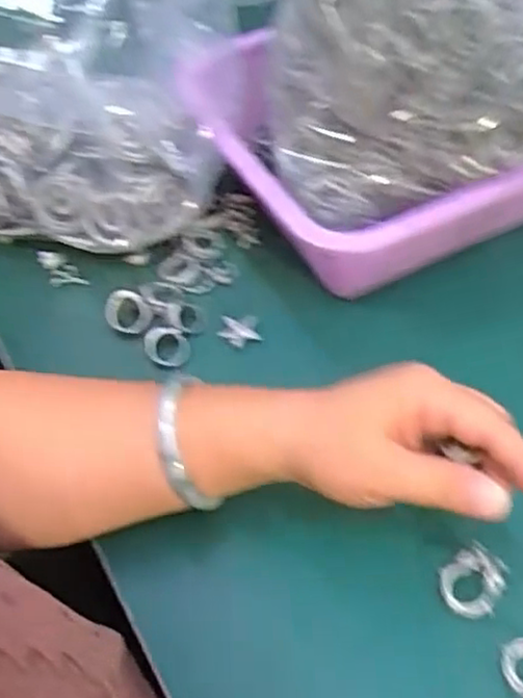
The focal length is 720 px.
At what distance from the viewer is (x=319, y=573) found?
371mm

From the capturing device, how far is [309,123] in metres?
0.45

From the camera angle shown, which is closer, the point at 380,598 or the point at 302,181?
the point at 380,598

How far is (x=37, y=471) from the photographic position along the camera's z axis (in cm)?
35.3

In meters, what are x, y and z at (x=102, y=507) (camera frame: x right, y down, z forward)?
(-0.079, 0.079, 0.356)

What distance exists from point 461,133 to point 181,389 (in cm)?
20.6

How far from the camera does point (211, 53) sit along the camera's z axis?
51.8cm

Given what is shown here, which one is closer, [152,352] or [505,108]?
[505,108]

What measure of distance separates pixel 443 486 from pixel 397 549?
0.07 m

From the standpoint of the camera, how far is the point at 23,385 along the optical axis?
375mm

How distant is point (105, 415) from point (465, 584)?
0.643ft

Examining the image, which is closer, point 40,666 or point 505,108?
point 40,666

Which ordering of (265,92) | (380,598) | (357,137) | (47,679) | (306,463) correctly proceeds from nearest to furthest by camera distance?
(47,679), (306,463), (380,598), (357,137), (265,92)

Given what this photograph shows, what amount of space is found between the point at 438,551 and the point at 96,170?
0.32 meters

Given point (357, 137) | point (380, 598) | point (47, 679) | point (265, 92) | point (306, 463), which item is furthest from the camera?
point (265, 92)

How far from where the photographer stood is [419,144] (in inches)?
16.15

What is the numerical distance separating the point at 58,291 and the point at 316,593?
262 millimetres

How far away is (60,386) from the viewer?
1.225 feet

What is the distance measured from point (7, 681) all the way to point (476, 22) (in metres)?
0.34

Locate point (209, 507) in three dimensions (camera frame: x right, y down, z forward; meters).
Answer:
(-0.026, 0.081, 0.363)

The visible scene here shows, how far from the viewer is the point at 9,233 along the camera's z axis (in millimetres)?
503

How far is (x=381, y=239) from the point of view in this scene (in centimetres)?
39.4

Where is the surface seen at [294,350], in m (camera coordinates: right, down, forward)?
(0.021, 0.001, 0.448)
